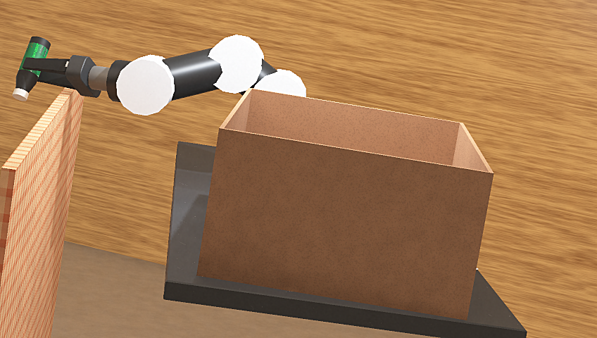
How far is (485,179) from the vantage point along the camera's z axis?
209.8 cm

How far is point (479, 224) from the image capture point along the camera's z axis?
2.108 m

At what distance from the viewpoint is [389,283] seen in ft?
6.976

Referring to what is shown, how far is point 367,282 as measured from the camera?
212.7cm

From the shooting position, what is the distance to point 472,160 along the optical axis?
235.0cm

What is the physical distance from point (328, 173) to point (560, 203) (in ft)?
10.241

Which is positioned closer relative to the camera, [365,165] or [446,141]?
[365,165]

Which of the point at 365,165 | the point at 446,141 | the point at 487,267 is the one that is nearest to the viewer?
the point at 365,165

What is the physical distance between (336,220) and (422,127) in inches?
24.22

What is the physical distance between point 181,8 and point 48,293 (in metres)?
2.541

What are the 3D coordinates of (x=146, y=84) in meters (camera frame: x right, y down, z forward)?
(-0.291, -0.162, 2.788)

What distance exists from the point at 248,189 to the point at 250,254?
3.77 inches

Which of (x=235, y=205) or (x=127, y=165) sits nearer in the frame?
(x=235, y=205)

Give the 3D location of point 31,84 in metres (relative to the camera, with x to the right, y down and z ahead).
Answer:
(-0.533, -0.169, 2.917)

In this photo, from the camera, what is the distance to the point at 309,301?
6.887 feet

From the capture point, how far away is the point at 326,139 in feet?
8.846

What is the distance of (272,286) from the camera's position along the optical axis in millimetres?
2133
